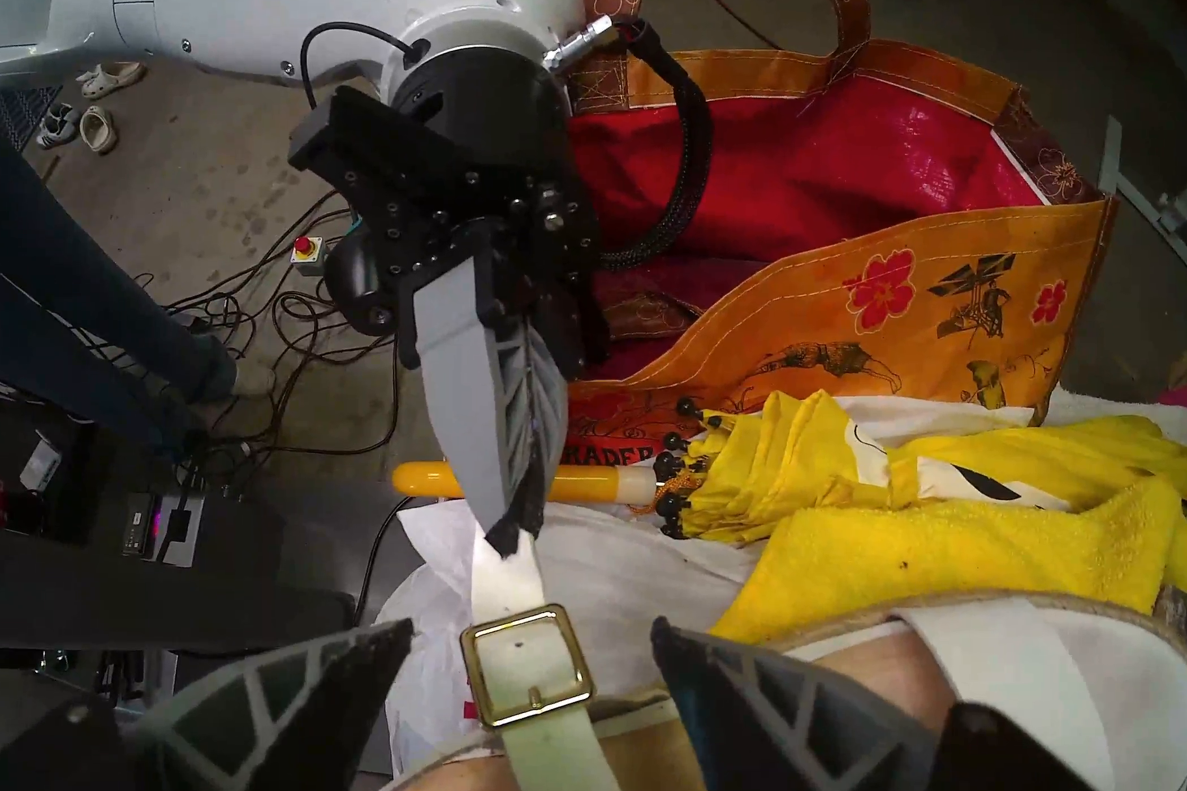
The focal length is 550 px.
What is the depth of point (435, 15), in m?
0.186
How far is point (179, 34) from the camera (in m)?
0.212
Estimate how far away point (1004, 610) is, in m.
0.131
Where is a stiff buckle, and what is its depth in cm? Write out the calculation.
Location: (526, 666)
Endpoints: (468, 682), (580, 649)
Span in the image = √((580 − 468)² + (682 − 649)²) = 117 px
Real span ≈ 2.8 cm
Depth = focal length × real span ÷ span in the image = 550 × 2.8 ÷ 117 = 13.2 cm
